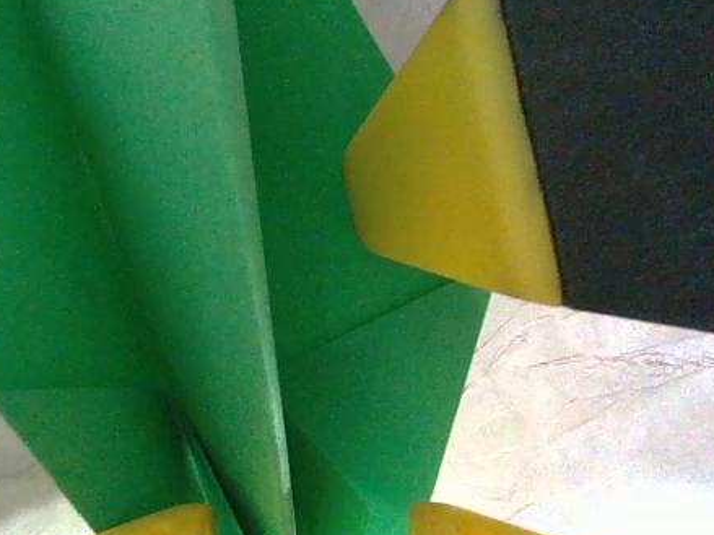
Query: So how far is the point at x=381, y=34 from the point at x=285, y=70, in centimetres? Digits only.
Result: 2.4
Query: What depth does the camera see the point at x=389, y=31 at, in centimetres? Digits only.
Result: 13.4
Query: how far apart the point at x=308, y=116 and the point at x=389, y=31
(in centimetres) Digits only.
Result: 2.7
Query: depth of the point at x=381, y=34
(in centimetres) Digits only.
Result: 13.3
